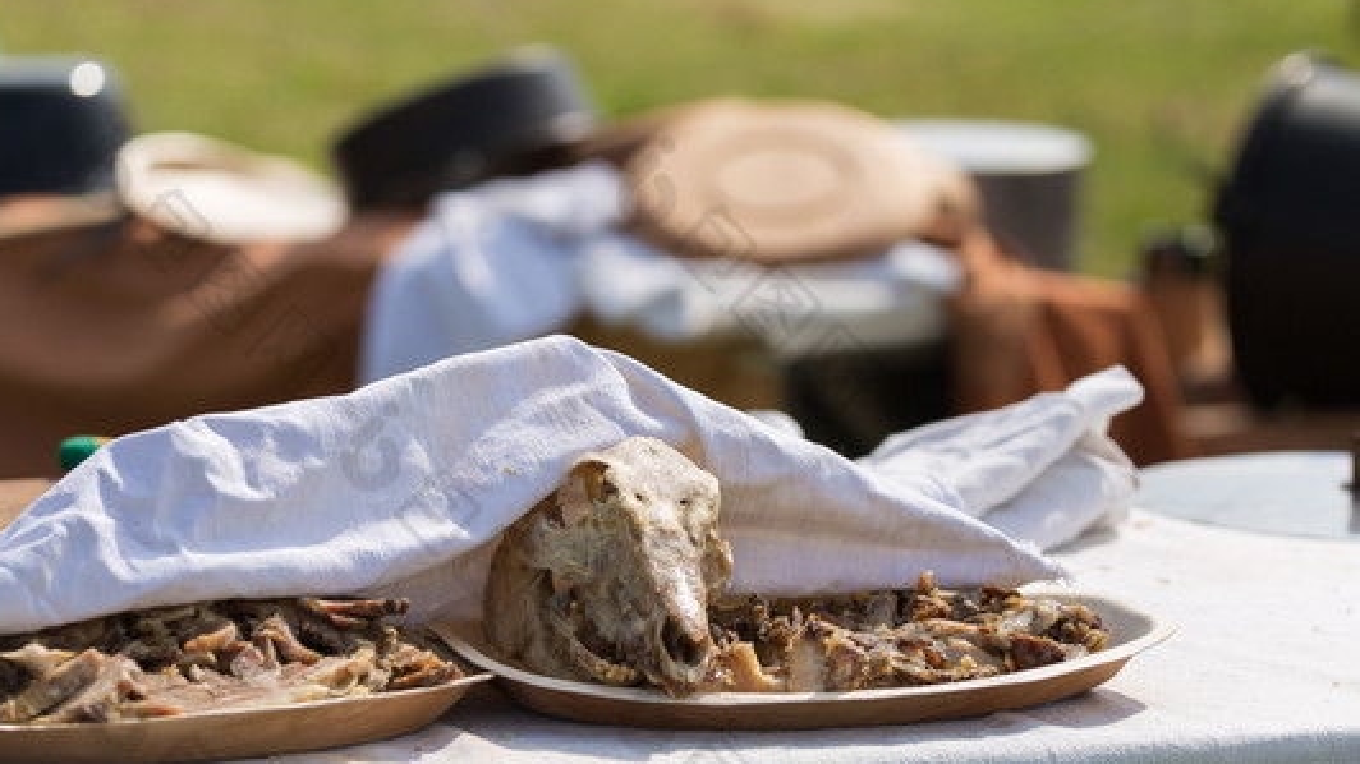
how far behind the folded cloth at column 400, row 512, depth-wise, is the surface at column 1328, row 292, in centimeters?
About 125cm.
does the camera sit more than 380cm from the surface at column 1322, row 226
No.
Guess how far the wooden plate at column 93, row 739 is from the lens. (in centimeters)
About 147cm.
